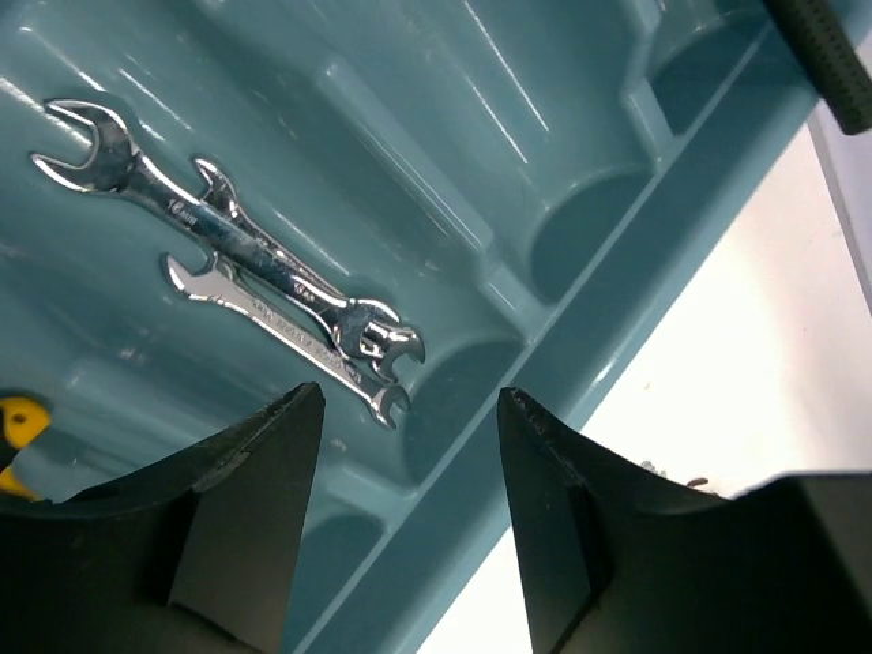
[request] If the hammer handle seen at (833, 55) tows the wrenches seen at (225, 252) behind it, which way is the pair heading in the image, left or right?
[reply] right
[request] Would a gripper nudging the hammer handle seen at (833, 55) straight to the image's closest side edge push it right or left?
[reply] right
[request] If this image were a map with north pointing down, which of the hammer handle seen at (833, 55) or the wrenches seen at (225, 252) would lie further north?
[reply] the wrenches
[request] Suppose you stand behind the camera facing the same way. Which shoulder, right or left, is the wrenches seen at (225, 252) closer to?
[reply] left
